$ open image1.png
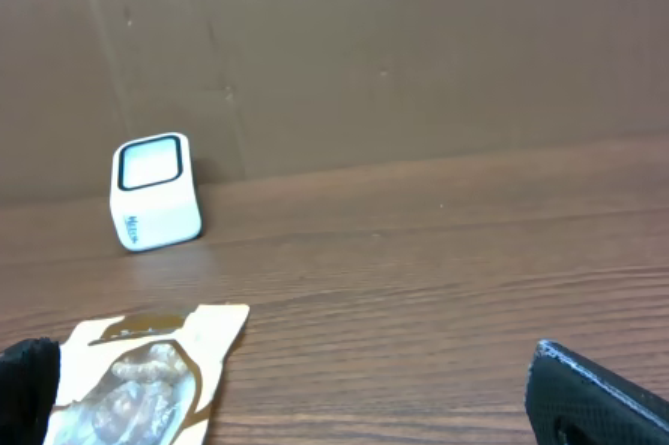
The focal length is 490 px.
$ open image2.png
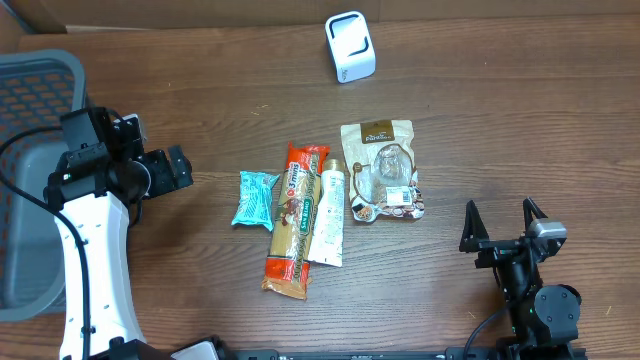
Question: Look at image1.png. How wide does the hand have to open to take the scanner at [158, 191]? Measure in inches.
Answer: The real width of the scanner at [158, 191] is roughly 3.6 inches.

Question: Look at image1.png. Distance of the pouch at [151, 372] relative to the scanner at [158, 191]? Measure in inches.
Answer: Going straight from the scanner at [158, 191] to the pouch at [151, 372] covers 9.1 inches.

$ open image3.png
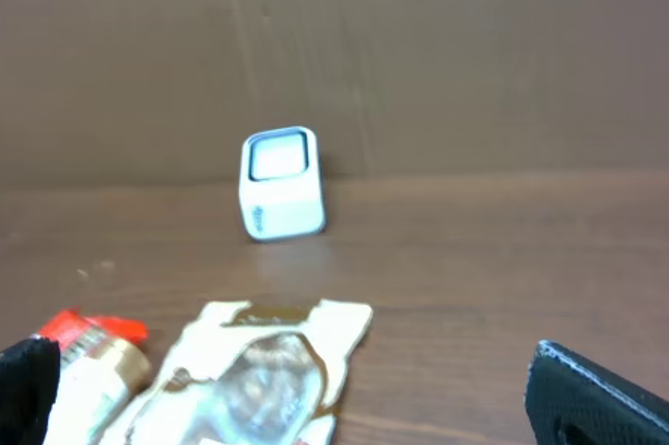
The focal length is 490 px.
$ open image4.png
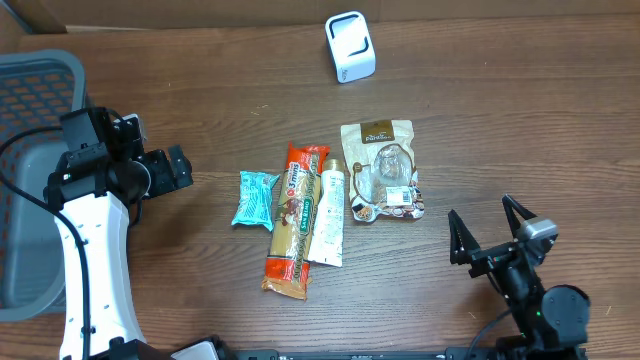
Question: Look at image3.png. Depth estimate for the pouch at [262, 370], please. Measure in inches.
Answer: Relative to the camera, the pouch at [262, 370] sits at a depth of 13.4 inches.

